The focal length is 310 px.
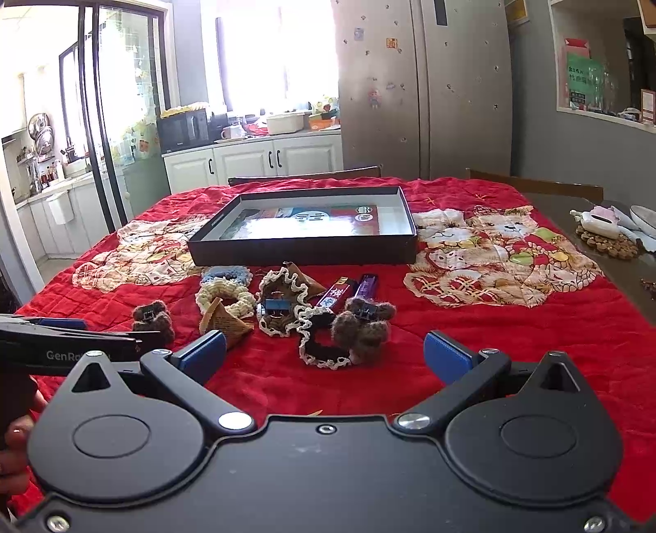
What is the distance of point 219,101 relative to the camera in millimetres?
2161

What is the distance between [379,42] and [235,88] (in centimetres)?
141.8

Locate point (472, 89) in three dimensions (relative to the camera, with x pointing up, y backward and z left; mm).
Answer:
(849, -1243, -737)

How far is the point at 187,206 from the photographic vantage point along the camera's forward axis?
71.1cm

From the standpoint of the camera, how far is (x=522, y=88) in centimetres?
116.8

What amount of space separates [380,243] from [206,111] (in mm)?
1987

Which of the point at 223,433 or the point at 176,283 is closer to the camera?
the point at 223,433

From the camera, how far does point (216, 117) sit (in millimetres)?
1986

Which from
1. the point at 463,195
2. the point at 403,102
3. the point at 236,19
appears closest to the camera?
the point at 463,195

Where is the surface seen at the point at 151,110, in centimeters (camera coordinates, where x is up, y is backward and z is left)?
(121.0, -199.7, 143.1)

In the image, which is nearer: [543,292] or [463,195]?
[543,292]

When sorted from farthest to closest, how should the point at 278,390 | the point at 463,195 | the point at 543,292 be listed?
the point at 463,195
the point at 543,292
the point at 278,390

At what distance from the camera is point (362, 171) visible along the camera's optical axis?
0.825m

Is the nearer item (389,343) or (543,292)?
(389,343)

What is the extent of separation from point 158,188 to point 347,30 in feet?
6.005

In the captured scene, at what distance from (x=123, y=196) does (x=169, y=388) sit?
2301 millimetres

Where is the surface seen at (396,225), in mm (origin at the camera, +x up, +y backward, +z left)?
(53, -477, -112)

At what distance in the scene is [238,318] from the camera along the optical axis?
11.19 inches

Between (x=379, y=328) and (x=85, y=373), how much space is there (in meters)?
0.206

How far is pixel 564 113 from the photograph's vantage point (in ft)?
2.918

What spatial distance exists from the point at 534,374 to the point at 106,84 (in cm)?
253.1

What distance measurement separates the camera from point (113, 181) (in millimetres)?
1637

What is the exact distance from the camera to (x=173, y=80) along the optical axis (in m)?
2.035
